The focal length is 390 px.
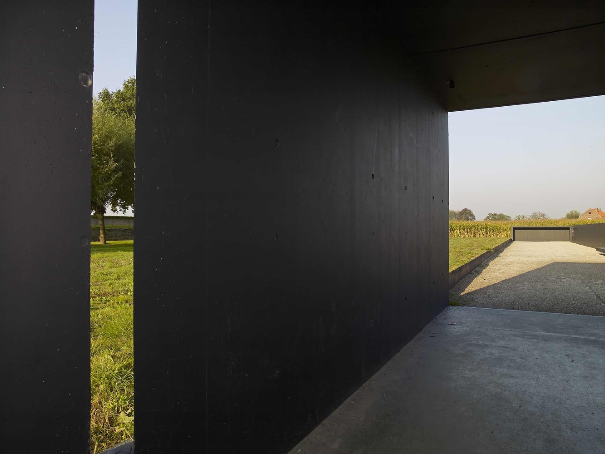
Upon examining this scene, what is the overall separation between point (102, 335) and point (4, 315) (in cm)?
280

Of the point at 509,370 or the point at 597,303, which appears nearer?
the point at 509,370

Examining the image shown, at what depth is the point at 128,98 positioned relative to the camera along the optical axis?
6.30m

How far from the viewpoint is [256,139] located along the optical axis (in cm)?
150

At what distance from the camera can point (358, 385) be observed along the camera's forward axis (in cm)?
246

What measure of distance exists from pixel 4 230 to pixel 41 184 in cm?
11

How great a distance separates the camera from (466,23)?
315cm

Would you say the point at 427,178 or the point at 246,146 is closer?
the point at 246,146

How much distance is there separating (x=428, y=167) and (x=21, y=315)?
416 cm

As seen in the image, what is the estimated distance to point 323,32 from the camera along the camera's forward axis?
6.66 feet

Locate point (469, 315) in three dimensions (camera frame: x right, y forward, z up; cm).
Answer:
(202, 468, -107)

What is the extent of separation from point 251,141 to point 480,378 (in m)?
2.28

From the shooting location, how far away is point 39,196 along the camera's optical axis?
31.3 inches

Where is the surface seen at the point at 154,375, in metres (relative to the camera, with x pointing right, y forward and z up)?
(-0.41, 1.08, -0.41)

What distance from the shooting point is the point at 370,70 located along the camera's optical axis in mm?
2705

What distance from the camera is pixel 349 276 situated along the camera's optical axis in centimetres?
233

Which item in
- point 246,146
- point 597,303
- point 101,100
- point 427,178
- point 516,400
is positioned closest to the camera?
point 246,146

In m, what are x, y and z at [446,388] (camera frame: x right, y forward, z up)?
(0.92, 2.47, -1.03)

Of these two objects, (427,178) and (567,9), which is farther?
(427,178)

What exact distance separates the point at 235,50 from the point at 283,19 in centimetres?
42

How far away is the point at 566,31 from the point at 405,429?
3440 mm

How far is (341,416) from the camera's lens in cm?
209

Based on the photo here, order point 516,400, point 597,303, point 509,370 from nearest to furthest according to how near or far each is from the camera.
1. point 516,400
2. point 509,370
3. point 597,303
